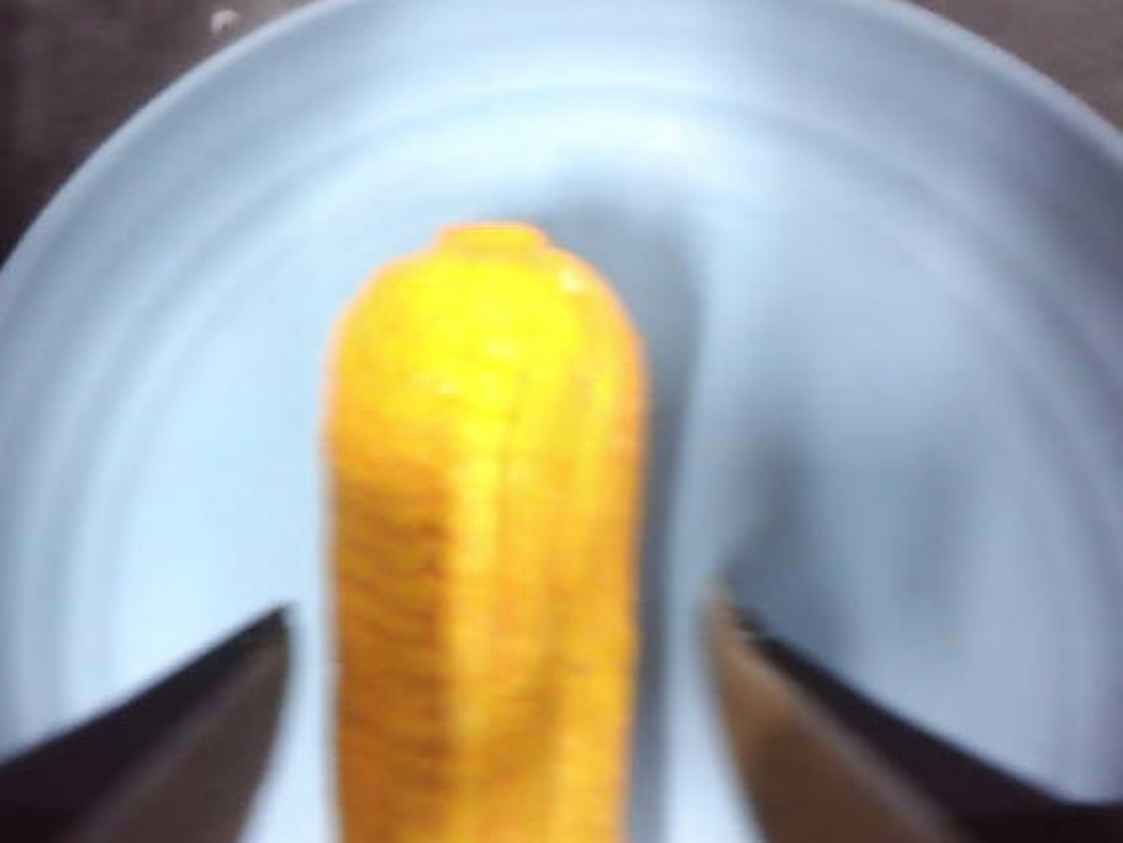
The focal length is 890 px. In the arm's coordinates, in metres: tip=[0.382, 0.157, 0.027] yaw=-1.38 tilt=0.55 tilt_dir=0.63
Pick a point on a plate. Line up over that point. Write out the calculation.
Plate: pixel (853, 220)
Going straight down, the gripper lands at: (505, 626)
Offset right in the image ≈ 0.050 m
Offset up in the image ≈ 0.061 m
Image right, in the arm's axes = (cos(yaw), sin(yaw)) = (cos(-1.38), sin(-1.38)) = (0.190, -0.982)
Image up, in the arm's axes = (-sin(yaw), cos(yaw)) = (0.982, 0.190)
Move = offset right · image right + offset up · image up = 0.050 · (0.190, -0.982) + 0.061 · (0.982, 0.190) = (0.069, -0.038) m
New position = tip + move = (0.382, 0.157) + (0.069, -0.038) = (0.451, 0.119) m
Distance to move = √(0.069² + (-0.038)²) = 0.079 m
Lined up to begin with (within 0.02 m)? 0.079 ≥ 0.02, so no
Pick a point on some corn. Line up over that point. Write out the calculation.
Corn: pixel (483, 432)
Going straight down, the gripper lands at: (505, 626)
Offset right in the image ≈ 0.004 m
Offset up in the image ≈ 0.025 m
Image right, in the arm's axes = (cos(yaw), sin(yaw)) = (cos(-1.38), sin(-1.38)) = (0.190, -0.982)
Image up, in the arm's axes = (-sin(yaw), cos(yaw)) = (0.982, 0.190)
Move = offset right · image right + offset up · image up = 0.004 · (0.190, -0.982) + 0.025 · (0.982, 0.190) = (0.025, 0.001) m
New position = tip + move = (0.382, 0.157) + (0.025, 0.001) = (0.407, 0.158) m
Distance to move = √(0.025² + 0.001²) = 0.025 m
Lined up to begin with (within 0.02 m)? 0.025 ≥ 0.02, so no
